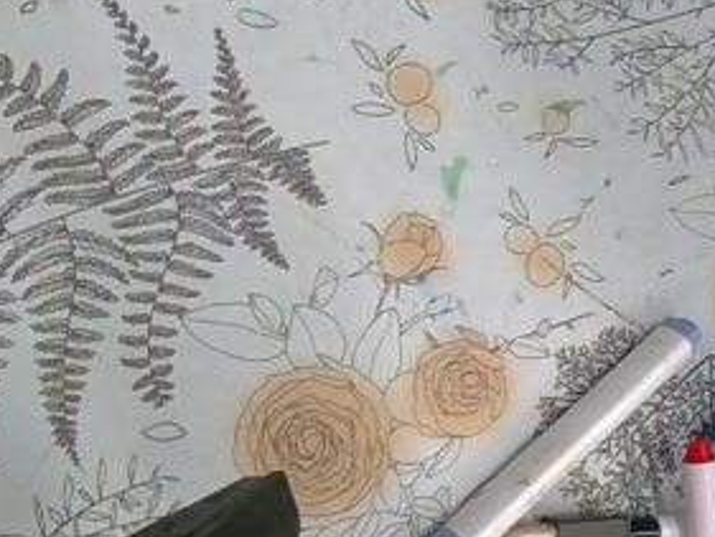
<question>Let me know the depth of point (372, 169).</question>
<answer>29.8 cm.</answer>
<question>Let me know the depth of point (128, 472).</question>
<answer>27.4 cm.</answer>
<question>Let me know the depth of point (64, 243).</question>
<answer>27.8 cm.</answer>
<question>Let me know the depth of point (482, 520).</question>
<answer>28.2 cm.</answer>
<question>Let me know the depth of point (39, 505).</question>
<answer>26.9 cm.</answer>
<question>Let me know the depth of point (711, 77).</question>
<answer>32.8 cm.</answer>
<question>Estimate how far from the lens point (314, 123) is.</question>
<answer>29.6 cm.</answer>
